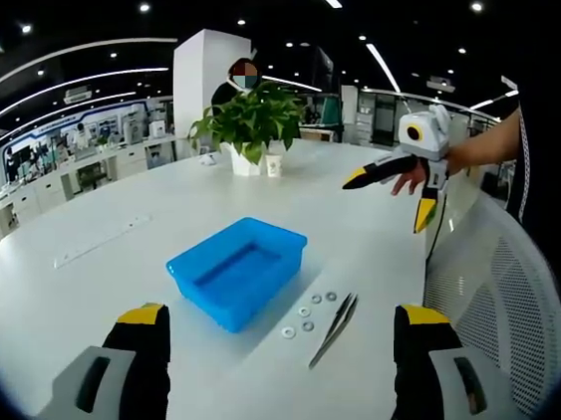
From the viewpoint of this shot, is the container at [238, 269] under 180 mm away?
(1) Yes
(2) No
(2) No
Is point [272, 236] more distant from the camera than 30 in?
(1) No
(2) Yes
(1) No
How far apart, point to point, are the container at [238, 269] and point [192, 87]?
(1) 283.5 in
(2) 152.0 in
(2) 152.0 in
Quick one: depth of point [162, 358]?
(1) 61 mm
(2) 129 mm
(1) 61 mm
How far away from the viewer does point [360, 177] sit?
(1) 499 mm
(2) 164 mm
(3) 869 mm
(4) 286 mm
(4) 286 mm
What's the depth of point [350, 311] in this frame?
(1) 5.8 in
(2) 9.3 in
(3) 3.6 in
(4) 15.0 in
(2) 9.3 in
